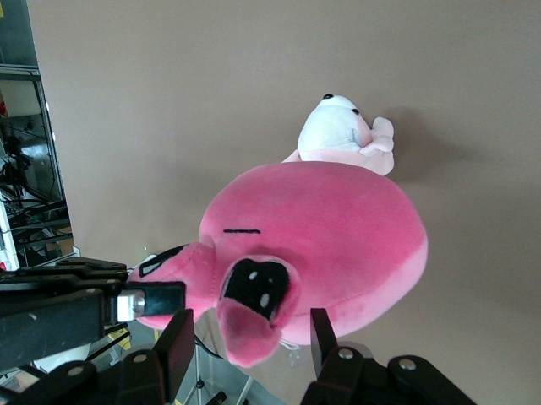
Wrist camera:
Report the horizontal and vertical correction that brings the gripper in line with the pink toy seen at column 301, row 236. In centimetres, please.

right: 2.9, up: 3.4

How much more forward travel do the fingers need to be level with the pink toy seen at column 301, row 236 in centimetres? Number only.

4.5

